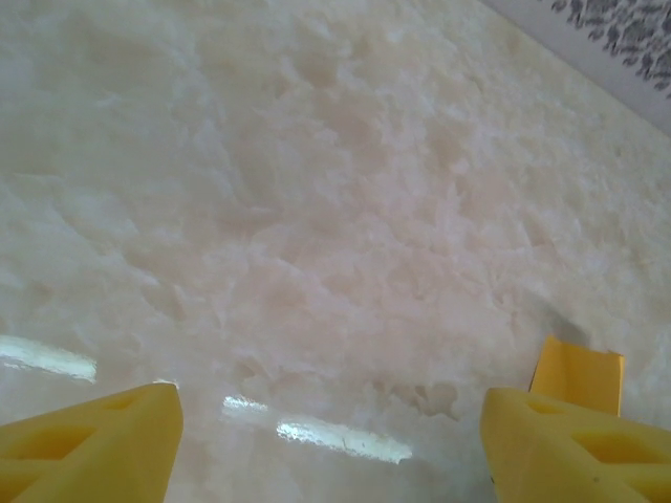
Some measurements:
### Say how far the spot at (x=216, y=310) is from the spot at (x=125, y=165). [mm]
around 107 millimeters

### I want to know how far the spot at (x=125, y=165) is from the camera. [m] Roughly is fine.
around 0.26 meters

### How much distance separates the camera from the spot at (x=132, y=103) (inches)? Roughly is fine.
around 10 inches

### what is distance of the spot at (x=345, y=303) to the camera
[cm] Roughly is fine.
around 30 centimeters

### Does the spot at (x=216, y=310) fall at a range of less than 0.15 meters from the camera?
no

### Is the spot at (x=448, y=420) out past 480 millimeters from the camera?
no

